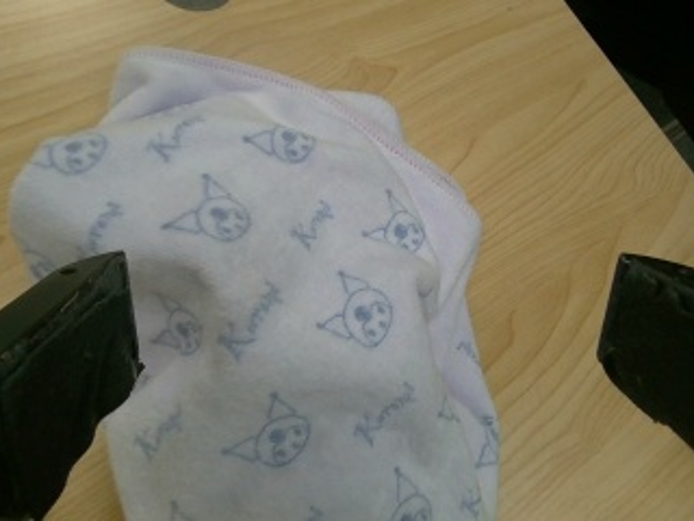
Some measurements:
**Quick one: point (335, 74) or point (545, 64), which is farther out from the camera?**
Point (545, 64).

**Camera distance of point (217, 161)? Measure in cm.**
Around 16.8 centimetres.

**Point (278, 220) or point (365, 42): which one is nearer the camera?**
Point (278, 220).

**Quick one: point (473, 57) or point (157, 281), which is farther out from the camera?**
Point (473, 57).

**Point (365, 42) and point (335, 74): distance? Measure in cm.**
Around 3.5 centimetres.

